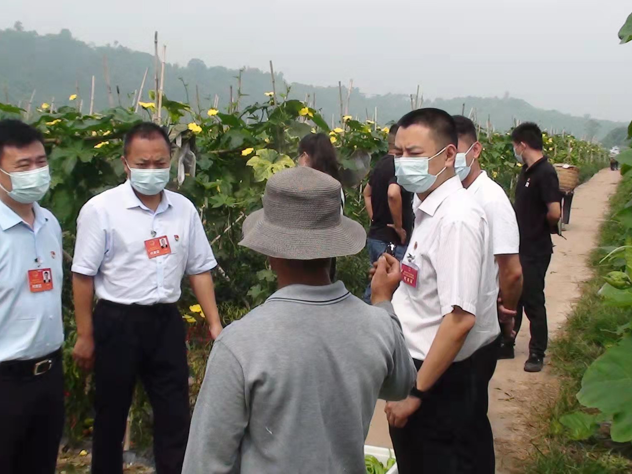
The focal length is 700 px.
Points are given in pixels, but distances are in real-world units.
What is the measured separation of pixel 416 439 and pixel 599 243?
9903 mm

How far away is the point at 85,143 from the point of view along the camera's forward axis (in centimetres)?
401

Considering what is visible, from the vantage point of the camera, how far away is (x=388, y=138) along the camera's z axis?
6.20 meters

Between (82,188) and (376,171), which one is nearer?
(82,188)

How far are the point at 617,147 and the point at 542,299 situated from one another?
45.8 metres

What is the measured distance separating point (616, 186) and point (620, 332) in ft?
75.4

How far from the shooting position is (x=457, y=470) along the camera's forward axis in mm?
2382

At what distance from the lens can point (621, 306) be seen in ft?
3.72

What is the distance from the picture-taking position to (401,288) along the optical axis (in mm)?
2491

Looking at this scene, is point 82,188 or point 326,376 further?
point 82,188

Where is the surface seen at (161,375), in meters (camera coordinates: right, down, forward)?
(-0.71, 0.63, 3.21)

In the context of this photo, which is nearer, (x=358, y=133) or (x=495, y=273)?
(x=495, y=273)

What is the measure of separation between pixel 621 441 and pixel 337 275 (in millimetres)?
5223

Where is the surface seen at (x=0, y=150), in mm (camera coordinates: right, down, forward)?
(-1224, -337, 2733)

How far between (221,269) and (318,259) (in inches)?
158

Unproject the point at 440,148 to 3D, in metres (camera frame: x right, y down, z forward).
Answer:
(0.44, -0.31, 2.45)

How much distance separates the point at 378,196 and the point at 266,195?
3651mm

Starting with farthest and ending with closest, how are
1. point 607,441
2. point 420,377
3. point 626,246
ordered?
1. point 607,441
2. point 420,377
3. point 626,246

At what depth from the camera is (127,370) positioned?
10.2 ft

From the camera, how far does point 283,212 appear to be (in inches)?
64.6

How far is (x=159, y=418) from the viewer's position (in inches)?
127

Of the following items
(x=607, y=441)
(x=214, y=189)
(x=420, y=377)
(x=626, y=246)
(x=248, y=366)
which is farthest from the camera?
(x=214, y=189)

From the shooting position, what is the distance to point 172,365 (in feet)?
10.5
